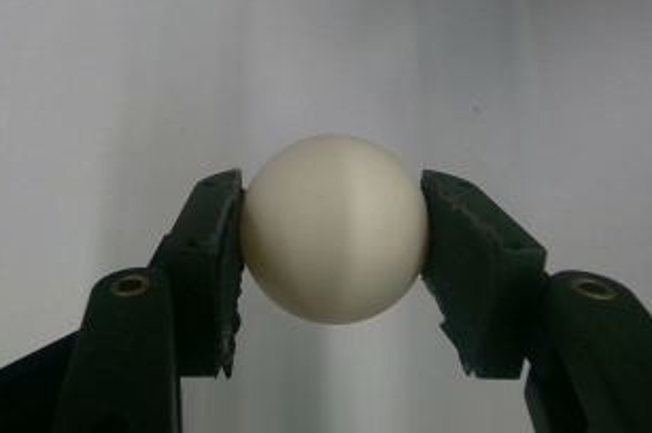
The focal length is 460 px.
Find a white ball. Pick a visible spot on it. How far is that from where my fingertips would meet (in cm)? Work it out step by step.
Where the fingertips would meet: pixel (330, 209), depth ≈ 11.4 cm
White ball: pixel (332, 209), depth ≈ 7.6 cm
Forward = object depth − fingertip depth = 7.6 − 11.4 = -3.8 cm
Right of the fingertips ≈ -0.3 cm
Down from the fingertips ≈ -0.2 cm
Total distance = √(forward² + right² + down²) = √((-3.8)² + (-0.3)² + (-0.2)²) = 3.8 cm
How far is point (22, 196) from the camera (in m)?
0.233
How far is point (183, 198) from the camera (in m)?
0.218
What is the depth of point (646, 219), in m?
0.182
